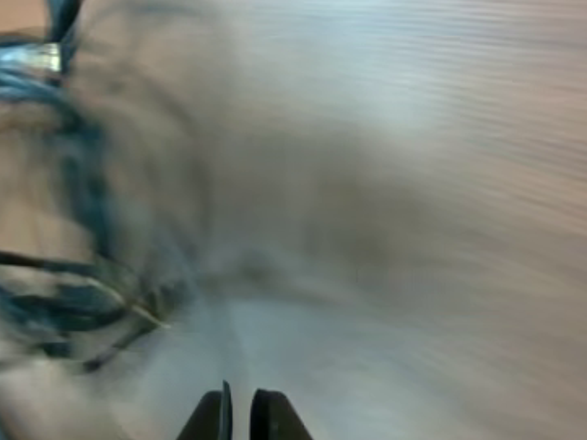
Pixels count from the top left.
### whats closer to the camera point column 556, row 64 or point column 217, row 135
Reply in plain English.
Point column 556, row 64, by the look of it.

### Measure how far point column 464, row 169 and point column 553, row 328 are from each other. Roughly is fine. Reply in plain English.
Best guess: 6 cm.

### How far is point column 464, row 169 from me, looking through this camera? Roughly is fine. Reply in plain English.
20 cm.

